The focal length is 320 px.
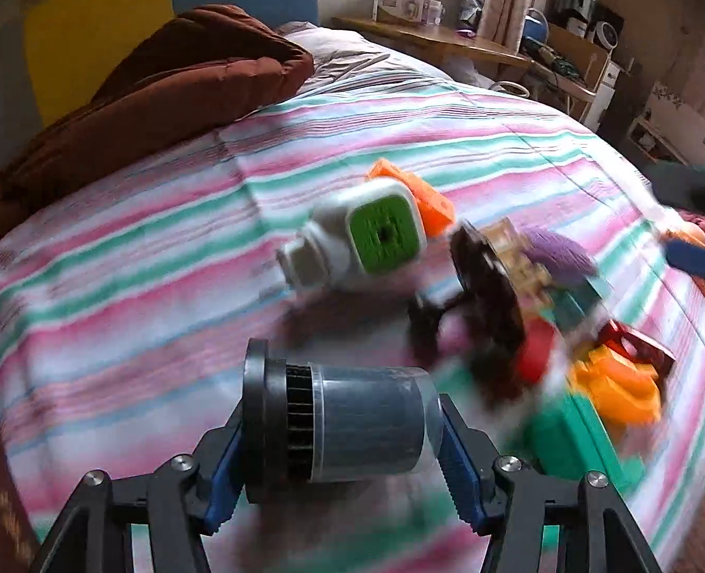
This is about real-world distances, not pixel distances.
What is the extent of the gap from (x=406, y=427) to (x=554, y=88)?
1786mm

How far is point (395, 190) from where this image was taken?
0.156 metres

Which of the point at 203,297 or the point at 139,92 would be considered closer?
the point at 203,297

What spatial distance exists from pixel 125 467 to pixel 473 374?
0.176m

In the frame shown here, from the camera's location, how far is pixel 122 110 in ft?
0.679

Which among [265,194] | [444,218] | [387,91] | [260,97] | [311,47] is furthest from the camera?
[311,47]

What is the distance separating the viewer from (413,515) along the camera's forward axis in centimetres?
10.7

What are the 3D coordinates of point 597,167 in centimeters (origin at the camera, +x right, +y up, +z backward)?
(34.4, 17.6, -33.4)

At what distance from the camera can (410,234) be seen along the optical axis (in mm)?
162

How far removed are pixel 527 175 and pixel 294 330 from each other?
0.277 meters

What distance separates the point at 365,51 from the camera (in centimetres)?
44.6

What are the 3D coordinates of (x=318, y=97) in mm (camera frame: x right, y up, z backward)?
(-39, 227, -336)

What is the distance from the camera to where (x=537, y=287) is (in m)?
0.136

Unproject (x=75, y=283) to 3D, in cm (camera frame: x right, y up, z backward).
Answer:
(-18.8, 0.7, -15.9)

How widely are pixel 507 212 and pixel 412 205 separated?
0.399ft

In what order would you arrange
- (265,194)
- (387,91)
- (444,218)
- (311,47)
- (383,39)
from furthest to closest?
(383,39) > (311,47) > (387,91) > (265,194) > (444,218)

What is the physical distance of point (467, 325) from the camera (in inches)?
6.62

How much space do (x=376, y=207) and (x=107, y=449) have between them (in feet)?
0.581

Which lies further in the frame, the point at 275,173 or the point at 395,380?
the point at 275,173

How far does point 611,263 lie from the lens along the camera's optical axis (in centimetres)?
21.6

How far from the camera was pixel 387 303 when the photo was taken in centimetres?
17.2

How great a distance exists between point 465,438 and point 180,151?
0.309m

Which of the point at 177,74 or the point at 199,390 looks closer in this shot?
the point at 199,390
